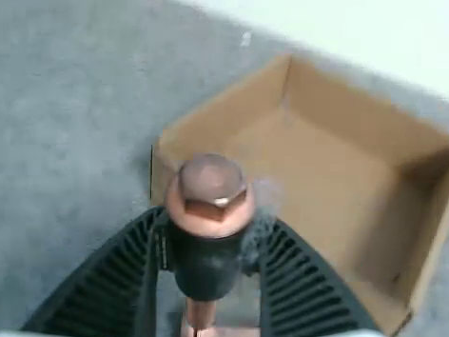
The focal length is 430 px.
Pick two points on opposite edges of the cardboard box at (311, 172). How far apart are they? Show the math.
Physical size ≈ 15.3 cm
Endpoints: (197, 109), (442, 245)
Size in the image = √((442 − 197)² + (245 − 109)²) = 280 px
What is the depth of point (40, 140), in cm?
29.3
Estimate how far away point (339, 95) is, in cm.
33.2
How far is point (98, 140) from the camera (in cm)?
30.3
